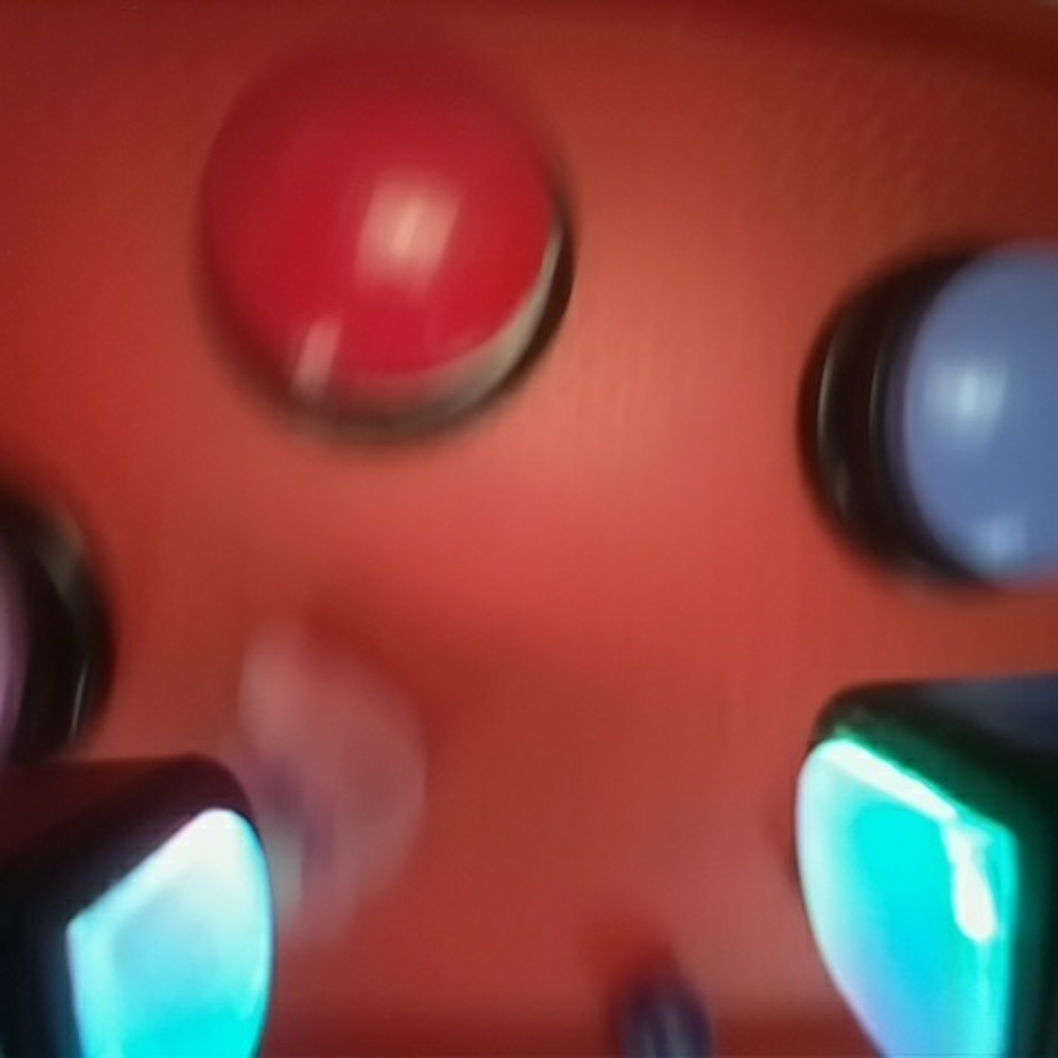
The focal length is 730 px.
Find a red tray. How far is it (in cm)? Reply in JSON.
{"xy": [605, 585], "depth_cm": 18.4}
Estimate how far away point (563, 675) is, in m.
0.185
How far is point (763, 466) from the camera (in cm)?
18.5
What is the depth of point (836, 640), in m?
0.191
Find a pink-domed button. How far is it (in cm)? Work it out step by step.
Pixel: (384, 219)
Endpoints: (383, 54), (383, 417)
Apparent span = 417 - 54 = 363 px
Physical span ~ 7.3 cm
Distance from the camera = focal length * physical span / apparent span = 730 * 7.3 / 363 = 14.7 cm
